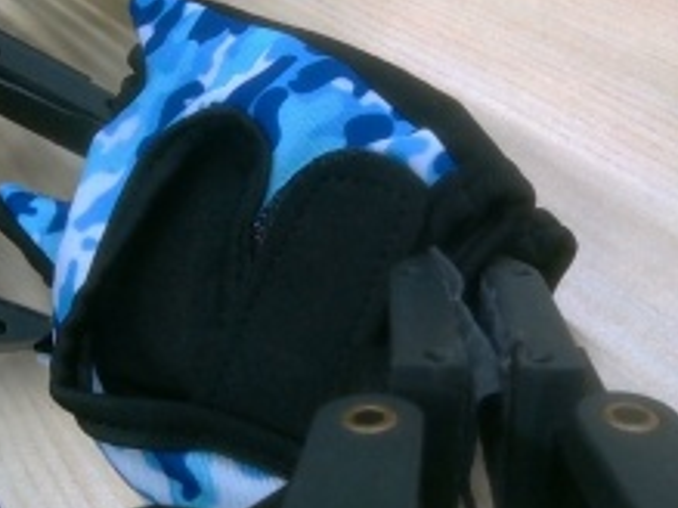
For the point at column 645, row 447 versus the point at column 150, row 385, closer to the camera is the point at column 645, row 447.
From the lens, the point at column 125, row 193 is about 10.2 centimetres away.
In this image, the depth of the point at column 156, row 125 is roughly 11.5 centimetres.
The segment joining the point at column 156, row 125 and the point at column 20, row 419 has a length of 9.0 centimetres.
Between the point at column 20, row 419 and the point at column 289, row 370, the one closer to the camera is the point at column 289, row 370.
